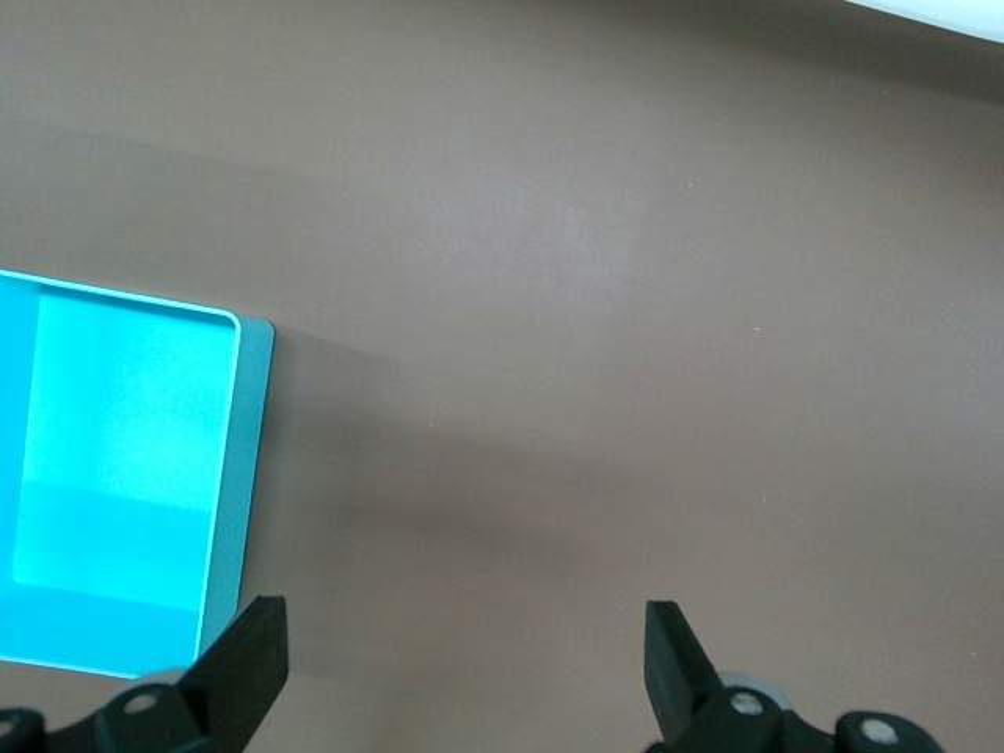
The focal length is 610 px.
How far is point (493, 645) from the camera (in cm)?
61.2
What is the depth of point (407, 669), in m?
0.614
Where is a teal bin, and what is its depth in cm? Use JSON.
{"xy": [134, 392], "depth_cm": 57.9}
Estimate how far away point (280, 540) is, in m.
0.597
